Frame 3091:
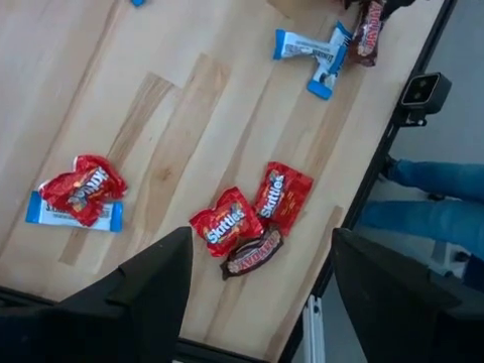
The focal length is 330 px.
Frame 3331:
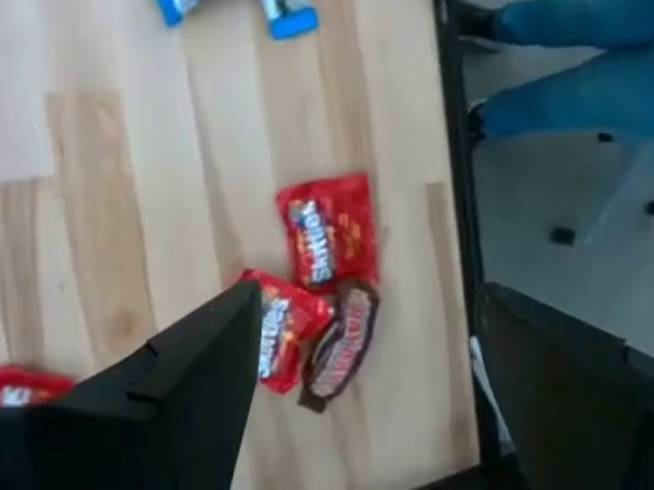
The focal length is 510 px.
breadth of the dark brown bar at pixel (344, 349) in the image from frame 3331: 0.034 m
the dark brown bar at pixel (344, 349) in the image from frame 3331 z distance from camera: 0.339 m
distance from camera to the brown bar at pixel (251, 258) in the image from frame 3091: 0.393 m
